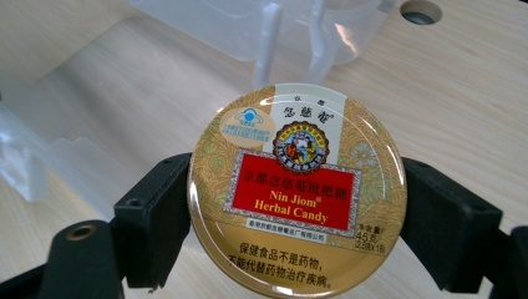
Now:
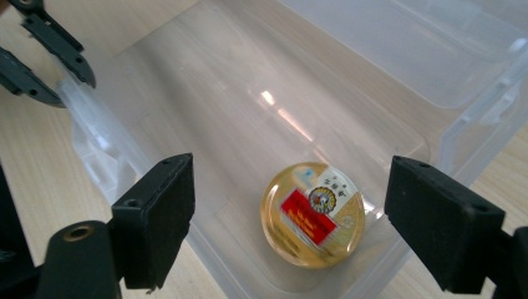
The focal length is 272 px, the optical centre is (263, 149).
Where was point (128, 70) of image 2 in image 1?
[51, 93]
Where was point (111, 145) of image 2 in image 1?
[14, 139]
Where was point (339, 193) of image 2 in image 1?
moved
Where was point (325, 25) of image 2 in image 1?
[225, 30]
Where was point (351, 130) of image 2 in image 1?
hidden
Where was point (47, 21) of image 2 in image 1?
moved
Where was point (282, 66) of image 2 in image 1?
[190, 69]
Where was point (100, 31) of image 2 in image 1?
[19, 62]
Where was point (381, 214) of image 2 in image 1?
hidden
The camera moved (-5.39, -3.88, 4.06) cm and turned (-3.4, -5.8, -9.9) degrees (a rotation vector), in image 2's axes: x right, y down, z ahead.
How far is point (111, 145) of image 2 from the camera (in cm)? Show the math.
Same point in image 1: (14, 139)
Lens distortion: small
Without the rotation = (14, 139) rotated by (3.4, 5.8, 9.9) degrees = (65, 87)
Disparity in y = 87 - 145 = -58 px
Pixels from centre = 87 - 149 = -62 px
Depth = (focal length * move down - pixels from centre * move ahead) / disparity = (272 * (-3.88) - (-62) * 4.06) / (-58) = (-1055.36 - (-251.72)) / (-58) = -803.64 / (-58) = 13.9 cm
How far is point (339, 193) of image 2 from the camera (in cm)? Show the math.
Same point in image 1: it moved, so can't triangulate
Estimated depth ~ 18.4 cm
